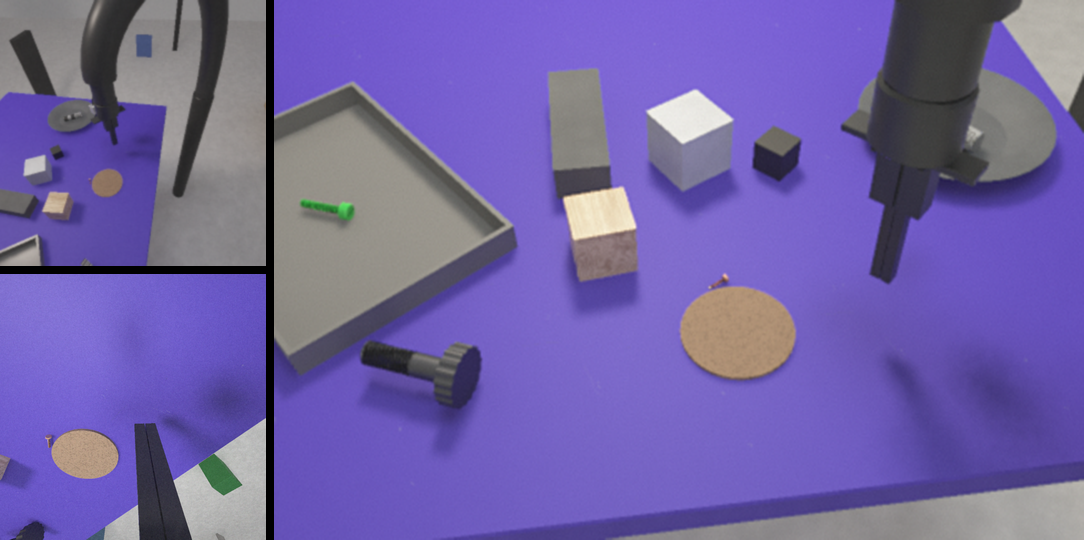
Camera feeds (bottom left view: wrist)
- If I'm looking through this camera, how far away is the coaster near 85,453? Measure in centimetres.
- Roughly 18.6 centimetres.
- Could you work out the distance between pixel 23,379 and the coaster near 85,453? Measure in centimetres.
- roughly 11.6 centimetres
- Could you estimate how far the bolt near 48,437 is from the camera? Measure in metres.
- 0.168 metres from the camera.
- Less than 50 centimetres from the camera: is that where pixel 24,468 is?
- Yes.
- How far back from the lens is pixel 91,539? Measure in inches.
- The camera is 56.6 inches from pixel 91,539.
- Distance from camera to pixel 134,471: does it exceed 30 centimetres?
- No.
